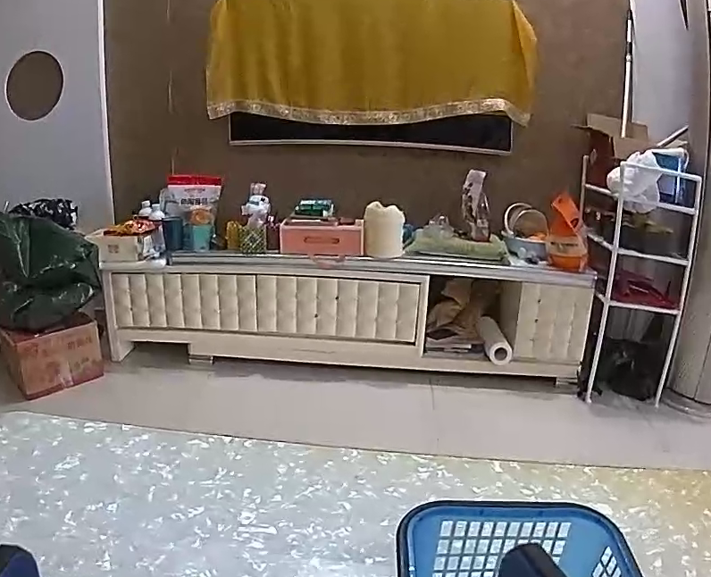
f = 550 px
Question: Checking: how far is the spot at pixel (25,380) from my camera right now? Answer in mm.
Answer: 1565 millimeters.

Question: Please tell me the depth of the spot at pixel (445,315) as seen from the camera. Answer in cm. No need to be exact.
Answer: 197 centimeters.

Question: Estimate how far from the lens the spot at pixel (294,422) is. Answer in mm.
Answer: 1551 millimeters.

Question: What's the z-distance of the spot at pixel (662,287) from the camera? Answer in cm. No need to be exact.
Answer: 179 centimeters.

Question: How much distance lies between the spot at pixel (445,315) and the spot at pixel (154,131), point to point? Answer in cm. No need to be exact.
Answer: 132 centimeters.

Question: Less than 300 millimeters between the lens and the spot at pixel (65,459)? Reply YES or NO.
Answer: NO.

